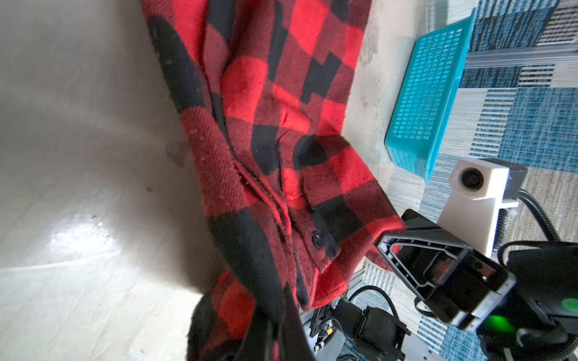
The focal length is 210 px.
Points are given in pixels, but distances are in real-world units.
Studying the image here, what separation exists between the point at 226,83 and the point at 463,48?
0.58m

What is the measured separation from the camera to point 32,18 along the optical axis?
0.238 ft

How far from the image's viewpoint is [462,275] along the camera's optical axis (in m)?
0.21

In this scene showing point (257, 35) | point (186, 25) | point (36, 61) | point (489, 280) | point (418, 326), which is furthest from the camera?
point (418, 326)

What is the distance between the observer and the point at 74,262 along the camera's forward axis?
4.06 inches

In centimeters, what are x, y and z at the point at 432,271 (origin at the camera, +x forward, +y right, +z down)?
(21.2, 13.7, 8.2)

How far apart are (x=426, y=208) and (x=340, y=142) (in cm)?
64.3

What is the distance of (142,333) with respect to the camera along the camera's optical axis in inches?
5.72

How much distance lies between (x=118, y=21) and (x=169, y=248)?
0.427ft

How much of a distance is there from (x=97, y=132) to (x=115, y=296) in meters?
0.10

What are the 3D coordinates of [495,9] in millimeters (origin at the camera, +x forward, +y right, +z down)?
(559, 532, -415)

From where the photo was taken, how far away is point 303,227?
0.570 ft

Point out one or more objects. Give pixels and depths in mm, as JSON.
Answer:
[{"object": "shirt", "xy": [279, 123], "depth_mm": 167}]

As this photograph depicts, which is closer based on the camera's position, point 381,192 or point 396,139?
point 381,192

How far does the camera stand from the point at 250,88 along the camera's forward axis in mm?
128

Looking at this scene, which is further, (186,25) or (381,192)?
(381,192)

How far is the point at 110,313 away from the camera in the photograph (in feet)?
0.41

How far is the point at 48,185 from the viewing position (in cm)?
8.8
